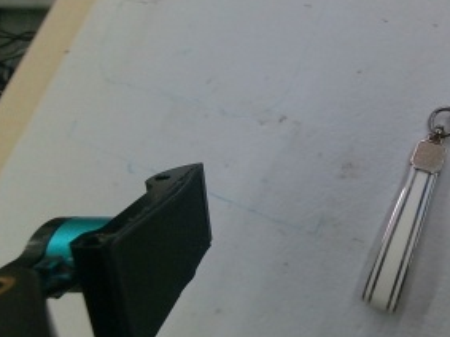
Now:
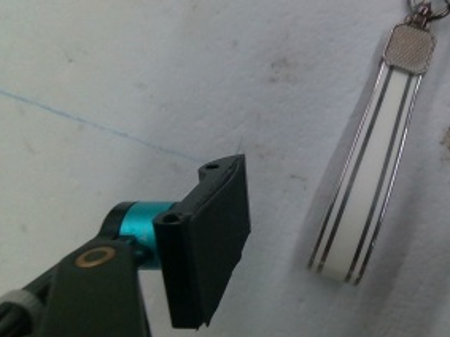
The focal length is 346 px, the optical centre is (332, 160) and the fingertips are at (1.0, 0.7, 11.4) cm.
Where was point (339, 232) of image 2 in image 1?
[382, 273]
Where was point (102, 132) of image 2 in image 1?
[241, 209]
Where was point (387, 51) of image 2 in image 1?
[414, 158]
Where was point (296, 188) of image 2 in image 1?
[357, 247]
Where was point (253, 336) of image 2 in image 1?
out of view
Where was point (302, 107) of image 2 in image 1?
[361, 194]
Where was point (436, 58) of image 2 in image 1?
[449, 161]
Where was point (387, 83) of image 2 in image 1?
[414, 179]
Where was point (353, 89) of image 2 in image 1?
[394, 182]
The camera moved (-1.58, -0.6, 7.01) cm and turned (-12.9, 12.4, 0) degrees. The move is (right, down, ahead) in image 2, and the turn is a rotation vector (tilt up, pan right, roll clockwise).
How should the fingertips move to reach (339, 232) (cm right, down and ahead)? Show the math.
Match in image 1: (382, 273)
Lens distortion: small
Without the rotation = (382, 273) rotated by (12.9, -12.4, 0) degrees = (306, 191)
Shift in y = 191 - 232 = -41 px
Pixels from centre = 191 - 160 = 31 px
Depth = (focal length * move down - pixels from centre * move ahead) / shift = (346 * (-0.6) - 31 * 7.01) / (-41) = (-207.6 - 217.31) / (-41) = -424.91 / (-41) = 10.4 cm
Right of the camera = (x - centre x) * depth / focal length = (339 - 332) * 10.4 / 346 = 0.2 cm
Down from the camera = (y - centre y) * depth / focal length = (232 - 160) * 10.4 / 346 = 2.2 cm
From the fingertips = (right, down, depth) - fingertips = (0.2, 2.2, 10.4) - (1.0, 0.7, 11.4) = (-0.8, 1.5, -1.0) cm
Between the fingers? maybe
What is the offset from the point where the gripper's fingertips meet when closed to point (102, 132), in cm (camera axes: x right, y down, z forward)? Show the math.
Match in image 1: (241, 209)
Lens distortion: small
Without the rotation = (241, 209) rotated by (12.9, -12.4, 0) degrees = (155, 131)
Shift in x = 155 - 102 = 53 px
Pixels from centre = 155 - 332 = -177 px
Depth = (focal length * move right - pixels from centre * move ahead) / shift = (346 * (-1.58) - (-177) * 7.01) / 53 = (-546.68 - (-1240.77)) / 53 = 694.09 / 53 = 13.1 cm
Right of the camera = (x - centre x) * depth / focal length = (102 - 332) * 13.1 / 346 = -8.7 cm
Down from the camera = (y - centre y) * depth / focal length = (132 - 160) * 13.1 / 346 = -1.1 cm
From the fingertips = (right, down, depth) - fingertips = (-8.7, -1.1, 13.1) - (1.0, 0.7, 11.4) = (-9.7, -1.8, 1.7) cm
Between the fingers? no
